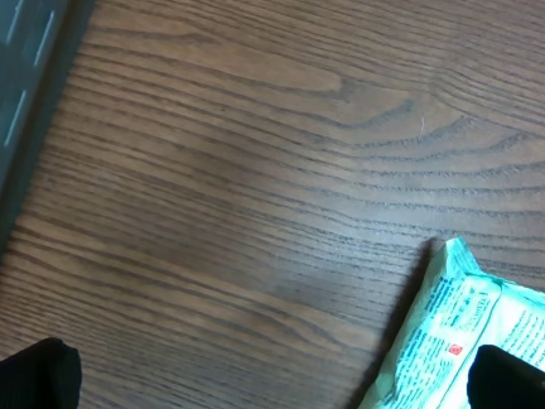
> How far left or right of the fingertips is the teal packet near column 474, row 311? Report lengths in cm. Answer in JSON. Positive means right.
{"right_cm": 9.2}
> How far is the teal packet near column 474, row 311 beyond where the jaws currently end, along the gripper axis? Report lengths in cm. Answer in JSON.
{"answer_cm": 7.4}
